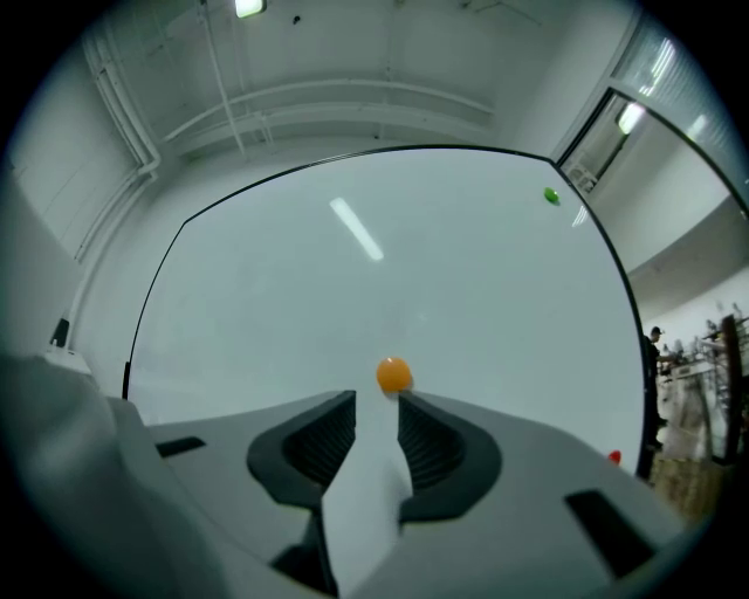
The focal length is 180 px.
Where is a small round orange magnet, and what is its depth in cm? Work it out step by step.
Pixel: (392, 376)
Edges: (378, 382), (409, 369)
Span in the image = √((409 − 378)² + (382 − 369)²) = 34 px
True span ≈ 3.0 cm
Distance from the camera = focal length × true span ÷ span in the image = 180 × 3.0 ÷ 34 = 15.9 cm
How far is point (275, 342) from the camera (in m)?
0.183
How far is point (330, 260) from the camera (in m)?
0.214
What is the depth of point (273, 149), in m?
1.357
